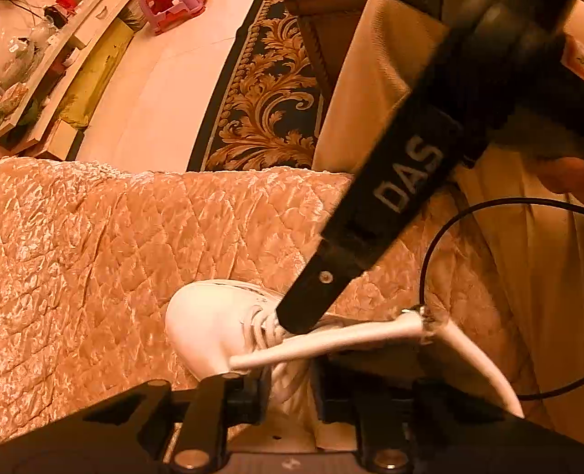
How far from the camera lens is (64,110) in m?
1.19

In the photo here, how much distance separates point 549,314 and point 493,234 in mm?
81

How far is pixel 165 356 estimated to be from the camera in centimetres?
33.2

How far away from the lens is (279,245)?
332mm

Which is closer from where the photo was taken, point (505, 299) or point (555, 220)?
point (555, 220)

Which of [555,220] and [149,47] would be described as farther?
[149,47]

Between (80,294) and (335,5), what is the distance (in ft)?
1.90

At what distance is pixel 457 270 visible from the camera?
26.4 cm

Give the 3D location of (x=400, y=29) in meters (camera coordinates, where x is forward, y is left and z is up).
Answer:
(0.199, -0.076, 0.150)

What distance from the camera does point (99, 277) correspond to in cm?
40.5

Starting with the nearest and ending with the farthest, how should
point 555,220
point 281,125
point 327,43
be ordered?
point 555,220 → point 327,43 → point 281,125

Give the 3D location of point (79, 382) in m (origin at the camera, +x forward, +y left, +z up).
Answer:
(0.367, 0.297, -0.191)

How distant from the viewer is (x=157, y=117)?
1.14 metres

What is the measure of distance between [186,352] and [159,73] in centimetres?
136.1

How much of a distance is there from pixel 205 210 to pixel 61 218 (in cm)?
27.1

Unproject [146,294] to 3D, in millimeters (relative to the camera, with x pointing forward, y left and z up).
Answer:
(368, 172, -65)

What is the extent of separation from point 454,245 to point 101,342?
423 millimetres

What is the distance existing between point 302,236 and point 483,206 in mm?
170

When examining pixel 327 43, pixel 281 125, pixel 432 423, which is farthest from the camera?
pixel 281 125

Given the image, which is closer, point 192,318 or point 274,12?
point 192,318

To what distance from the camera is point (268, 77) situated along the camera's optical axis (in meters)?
1.00

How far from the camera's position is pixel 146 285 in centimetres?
37.1

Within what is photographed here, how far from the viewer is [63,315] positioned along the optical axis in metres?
0.41
